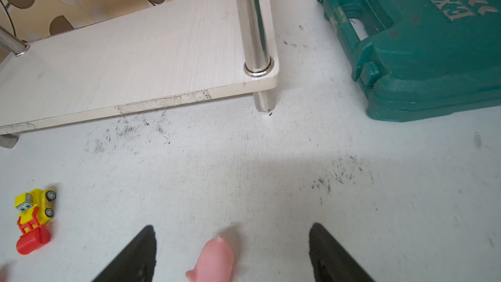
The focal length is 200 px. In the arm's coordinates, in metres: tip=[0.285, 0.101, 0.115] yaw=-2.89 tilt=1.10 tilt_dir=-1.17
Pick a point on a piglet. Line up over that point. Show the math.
Piglet: pixel (208, 277)
Spot straight below the gripper: (261, 255)
Gap right in the picture ≈ -0.042 m
Gap up in the picture ≈ -0.015 m
Picture right, in the arm's axes = (cos(yaw), sin(yaw)) = (cos(-2.89), sin(-2.89)) = (-0.969, -0.249)
Picture up, in the arm's axes = (-sin(yaw), cos(yaw)) = (0.249, -0.969)
Move = gap right · picture right + gap up · picture up = -0.042 · (-0.969, -0.249) + (-0.015) · (0.249, -0.969) = (0.037, 0.025) m
Target = tip + move = (0.285, 0.101) + (0.037, 0.025) = (0.322, 0.126) m
Distance to move = √(0.037² + 0.025²) = 0.045 m
Lined up before the move (within 0.02 m)? 0.045 ≥ 0.02, so no
